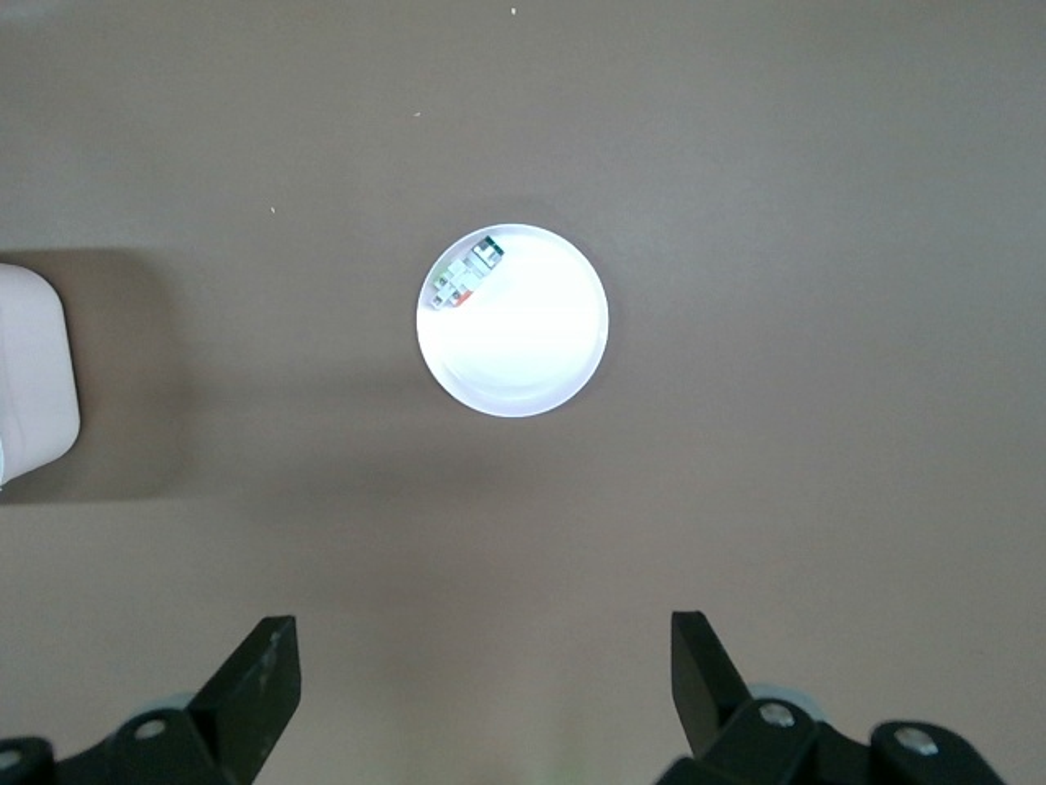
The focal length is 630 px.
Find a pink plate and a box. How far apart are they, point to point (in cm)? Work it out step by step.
Pink plate: pixel (533, 352), depth ≈ 62.5 cm
Box: pixel (35, 375), depth ≈ 57.3 cm
Gap across the image ≈ 45.7 cm
Depth gap = 62.5 − 57.3 = 5.2 cm
Straight-line distance = √(gap across the image² + depth gap²) = √(45.7² + 5.2²) = 46.0 cm
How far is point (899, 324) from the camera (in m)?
0.615
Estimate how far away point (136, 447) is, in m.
0.652
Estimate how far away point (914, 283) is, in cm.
60.9
